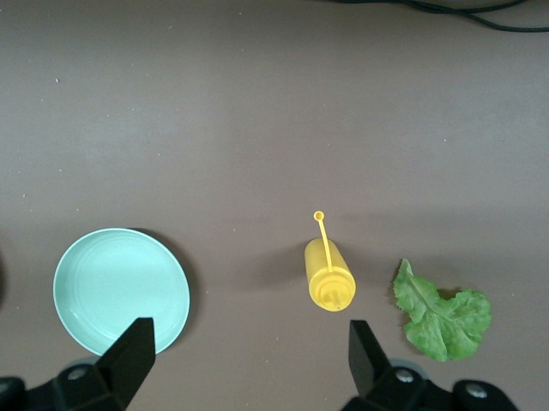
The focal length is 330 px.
Question: Does the yellow squeeze bottle at pixel (332,286) sit sideways between the leaf and the image's left edge?
Answer: Yes.

Question: In 'from the camera, the yellow squeeze bottle at pixel (332,286) is on the ___ of the leaf', which option is correct, left or right?
Answer: Left.

